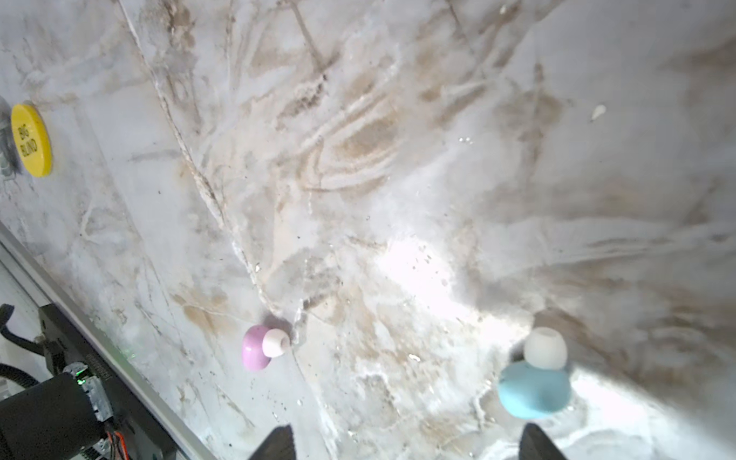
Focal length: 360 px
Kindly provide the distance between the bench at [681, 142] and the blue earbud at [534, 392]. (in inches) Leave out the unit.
3.0

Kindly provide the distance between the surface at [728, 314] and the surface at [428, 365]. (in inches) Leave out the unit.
3.6

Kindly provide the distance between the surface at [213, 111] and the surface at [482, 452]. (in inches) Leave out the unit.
7.0

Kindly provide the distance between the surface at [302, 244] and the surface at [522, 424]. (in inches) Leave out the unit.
4.3

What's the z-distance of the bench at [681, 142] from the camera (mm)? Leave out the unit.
79

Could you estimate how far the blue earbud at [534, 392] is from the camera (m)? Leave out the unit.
0.106

